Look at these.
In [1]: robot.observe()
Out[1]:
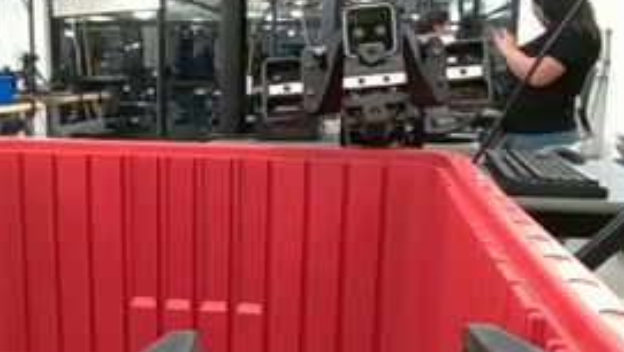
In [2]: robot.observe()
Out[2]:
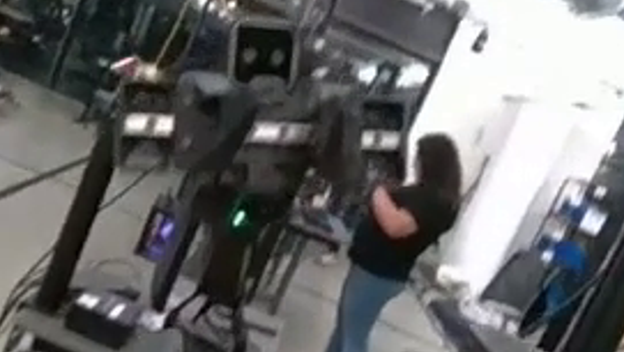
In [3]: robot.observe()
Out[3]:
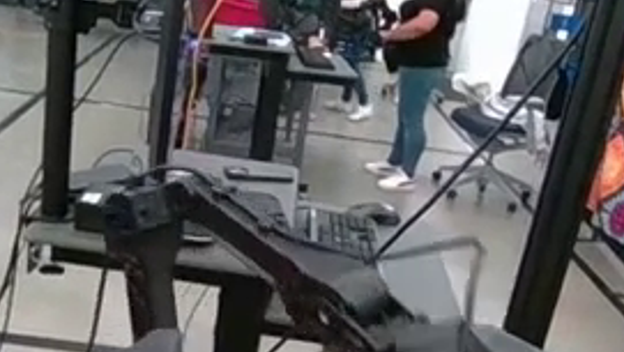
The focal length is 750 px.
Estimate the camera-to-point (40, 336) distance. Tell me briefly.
The distance between the lens and point (40, 336) is 104 in.
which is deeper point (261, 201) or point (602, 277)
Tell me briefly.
Of the pair point (261, 201) and point (602, 277), the one farther out is point (602, 277).
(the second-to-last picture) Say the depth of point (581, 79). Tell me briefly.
The distance between the lens and point (581, 79) is 215 in.
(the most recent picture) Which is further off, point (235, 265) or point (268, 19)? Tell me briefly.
Looking at point (235, 265) and point (268, 19), the one further back is point (268, 19).
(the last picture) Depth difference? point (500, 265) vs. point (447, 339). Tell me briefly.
From the viewpoint, point (500, 265) is farther than point (447, 339) by approximately 129 in.
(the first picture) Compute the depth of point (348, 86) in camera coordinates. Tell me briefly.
The depth of point (348, 86) is 24 in.
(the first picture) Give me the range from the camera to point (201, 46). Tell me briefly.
From the lens, point (201, 46) is about 234 in away.
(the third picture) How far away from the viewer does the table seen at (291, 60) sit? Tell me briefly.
From where the picture was taken, the table seen at (291, 60) is about 146 in away.
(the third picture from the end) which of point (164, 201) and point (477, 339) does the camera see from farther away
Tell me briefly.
As for point (164, 201) and point (477, 339), the farther away is point (164, 201).
